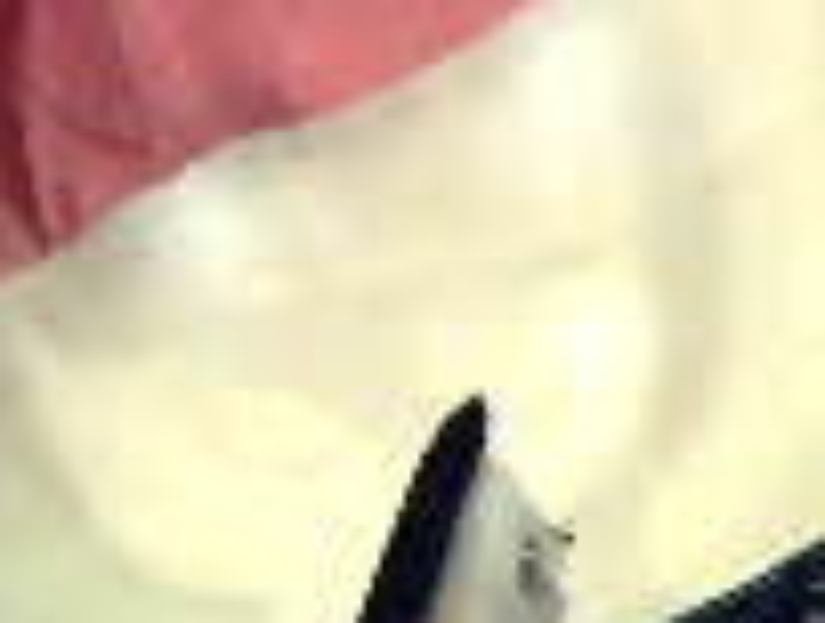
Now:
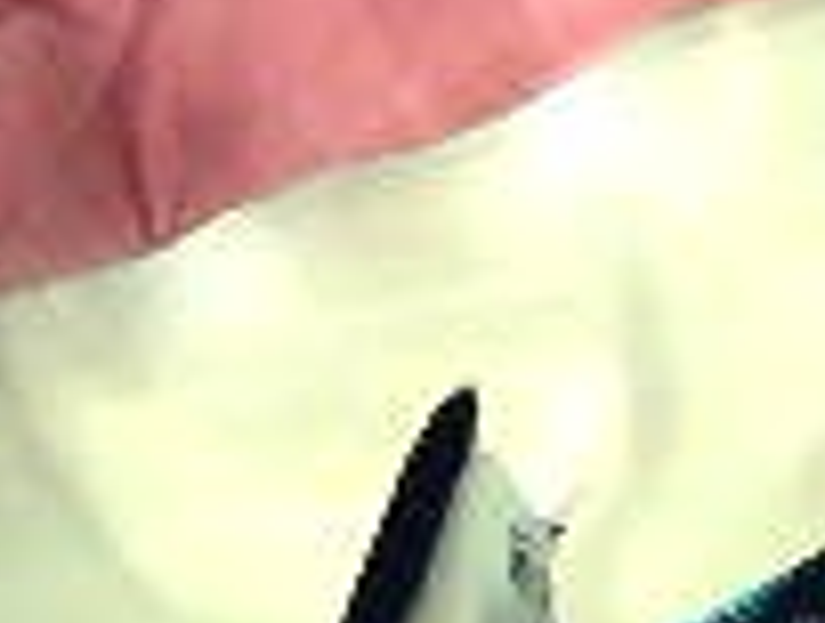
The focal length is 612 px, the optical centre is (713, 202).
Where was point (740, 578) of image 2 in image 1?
[760, 554]
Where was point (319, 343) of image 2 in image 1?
[304, 300]
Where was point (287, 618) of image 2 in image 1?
[285, 592]
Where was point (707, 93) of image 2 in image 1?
[736, 19]
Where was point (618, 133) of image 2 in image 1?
[636, 63]
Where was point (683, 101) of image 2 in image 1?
[709, 28]
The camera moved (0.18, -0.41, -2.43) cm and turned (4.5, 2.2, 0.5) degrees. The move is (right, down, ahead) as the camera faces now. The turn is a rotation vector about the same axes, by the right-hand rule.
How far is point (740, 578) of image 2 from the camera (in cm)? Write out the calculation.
Match in image 1: (760, 554)
Lens distortion: too large to triangulate
Estimated depth ≈ 32.3 cm
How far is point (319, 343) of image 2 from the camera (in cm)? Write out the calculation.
Match in image 1: (304, 300)
Lens distortion: too large to triangulate
Estimated depth ≈ 17.7 cm
